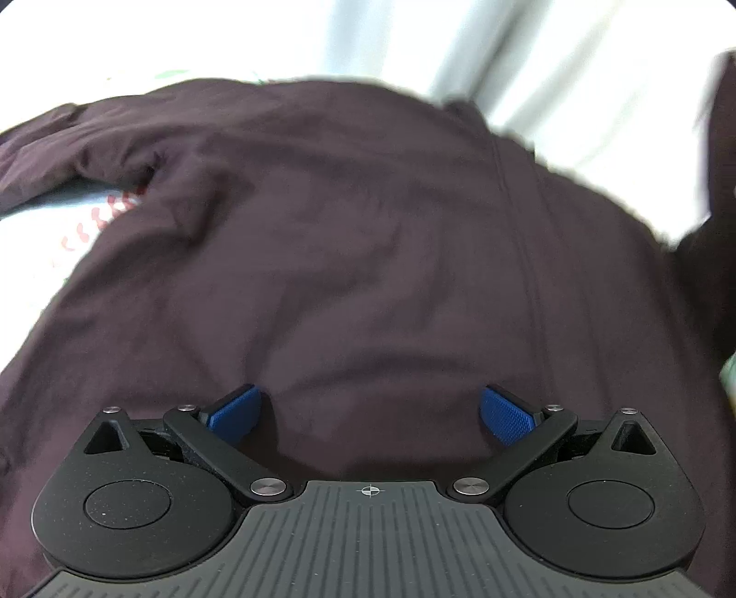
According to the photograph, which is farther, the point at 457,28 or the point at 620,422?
the point at 457,28

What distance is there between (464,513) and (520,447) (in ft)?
0.09

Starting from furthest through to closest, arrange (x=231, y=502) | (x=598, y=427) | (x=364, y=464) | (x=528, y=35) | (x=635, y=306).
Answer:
(x=528, y=35)
(x=635, y=306)
(x=364, y=464)
(x=598, y=427)
(x=231, y=502)

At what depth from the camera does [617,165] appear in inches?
16.65

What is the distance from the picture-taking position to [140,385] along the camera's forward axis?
12.8cm

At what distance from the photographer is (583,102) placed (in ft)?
1.21

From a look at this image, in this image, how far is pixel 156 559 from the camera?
35mm

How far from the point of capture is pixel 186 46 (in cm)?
39.0

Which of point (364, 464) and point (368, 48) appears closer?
point (364, 464)

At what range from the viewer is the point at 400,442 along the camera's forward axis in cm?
14.4

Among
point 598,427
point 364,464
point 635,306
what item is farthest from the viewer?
point 635,306

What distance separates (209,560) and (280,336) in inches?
4.85

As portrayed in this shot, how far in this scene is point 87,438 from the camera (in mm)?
64

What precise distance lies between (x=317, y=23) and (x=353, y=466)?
1.729 feet

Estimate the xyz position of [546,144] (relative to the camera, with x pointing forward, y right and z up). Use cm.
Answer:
(45.1, 27.9, 25.8)

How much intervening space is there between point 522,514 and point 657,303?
0.26m

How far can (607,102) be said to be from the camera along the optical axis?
0.35m

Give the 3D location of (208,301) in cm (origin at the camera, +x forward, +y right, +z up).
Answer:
(16.0, -8.2, 0.3)

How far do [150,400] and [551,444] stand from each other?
15.2cm

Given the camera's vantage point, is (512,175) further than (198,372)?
Yes

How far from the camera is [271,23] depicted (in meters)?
0.36

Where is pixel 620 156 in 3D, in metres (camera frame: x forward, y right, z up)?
(0.408, 0.403, 0.244)

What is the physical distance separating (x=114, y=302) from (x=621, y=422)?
0.22m
